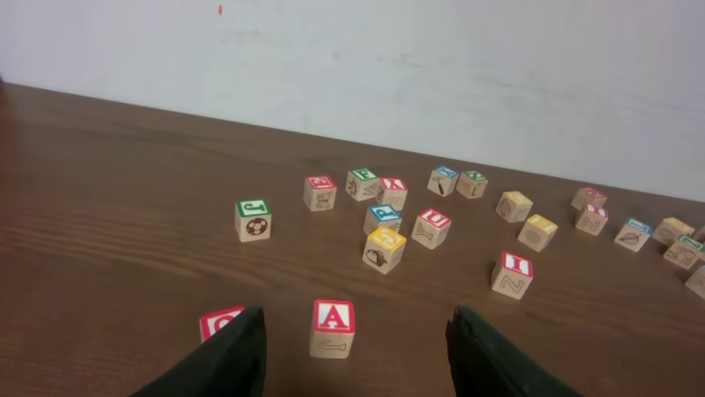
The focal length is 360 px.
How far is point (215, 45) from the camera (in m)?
0.546
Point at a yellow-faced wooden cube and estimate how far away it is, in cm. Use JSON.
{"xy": [514, 204], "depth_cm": 47.0}
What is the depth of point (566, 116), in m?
0.596
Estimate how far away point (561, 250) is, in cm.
44.8
